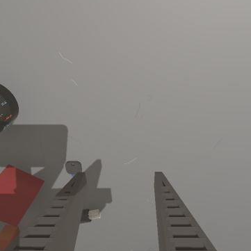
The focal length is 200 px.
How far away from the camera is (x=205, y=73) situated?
0.197 m

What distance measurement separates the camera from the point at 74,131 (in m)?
0.235

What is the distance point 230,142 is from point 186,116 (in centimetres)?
6.6

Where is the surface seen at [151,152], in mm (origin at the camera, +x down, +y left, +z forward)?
(34, -32, 243)

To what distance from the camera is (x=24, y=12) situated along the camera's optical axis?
18.3 cm

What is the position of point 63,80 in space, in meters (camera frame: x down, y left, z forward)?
(-0.045, 0.061, 0.208)

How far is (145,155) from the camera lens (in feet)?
0.805

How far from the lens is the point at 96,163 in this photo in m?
0.255

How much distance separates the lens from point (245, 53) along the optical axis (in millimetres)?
186

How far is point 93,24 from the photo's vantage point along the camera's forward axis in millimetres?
183

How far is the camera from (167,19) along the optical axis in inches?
7.00

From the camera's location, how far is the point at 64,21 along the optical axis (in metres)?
0.184

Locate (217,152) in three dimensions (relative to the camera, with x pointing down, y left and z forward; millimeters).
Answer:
(33, -112, 238)
